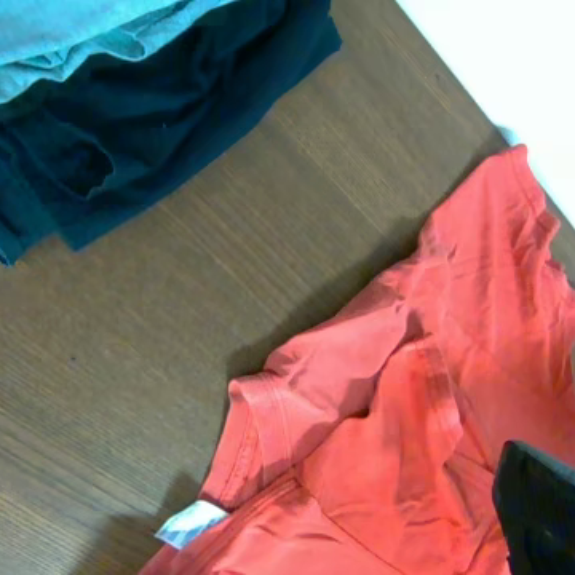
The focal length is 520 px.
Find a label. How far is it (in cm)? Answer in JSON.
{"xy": [190, 524], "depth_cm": 31.7}
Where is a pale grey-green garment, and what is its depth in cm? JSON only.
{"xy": [8, 39], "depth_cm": 22.6}
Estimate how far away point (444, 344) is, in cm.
39.6
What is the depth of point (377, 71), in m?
0.384
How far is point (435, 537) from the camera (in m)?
0.392
